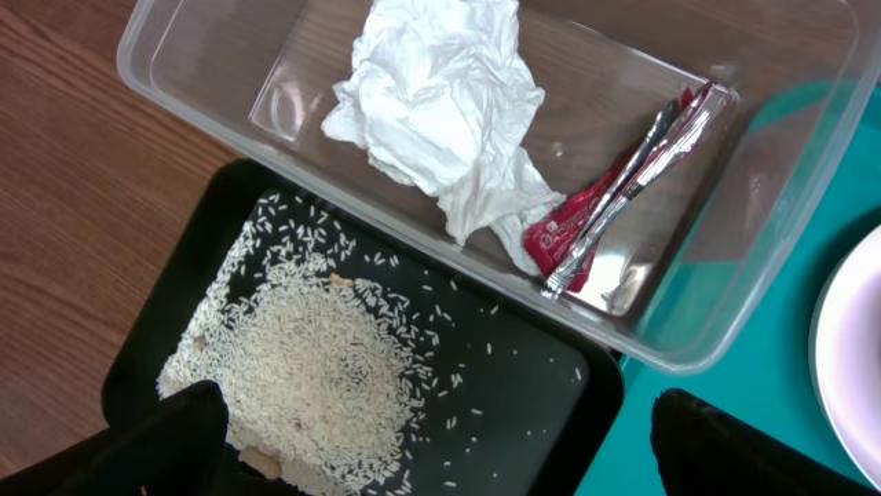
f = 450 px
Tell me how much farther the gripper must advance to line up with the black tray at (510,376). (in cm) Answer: 14.7 cm
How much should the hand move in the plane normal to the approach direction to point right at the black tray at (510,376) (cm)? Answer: Right: 4.3 cm; down: 12.3 cm
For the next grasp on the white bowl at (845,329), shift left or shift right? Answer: Right
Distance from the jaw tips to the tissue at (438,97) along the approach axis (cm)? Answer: 21.0 cm
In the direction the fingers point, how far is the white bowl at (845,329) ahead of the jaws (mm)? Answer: 130 mm
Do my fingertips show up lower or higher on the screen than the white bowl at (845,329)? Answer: Lower
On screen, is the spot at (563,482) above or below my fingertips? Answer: Below
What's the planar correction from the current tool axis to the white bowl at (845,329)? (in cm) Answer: Right: 22.4 cm; down: 7.5 cm
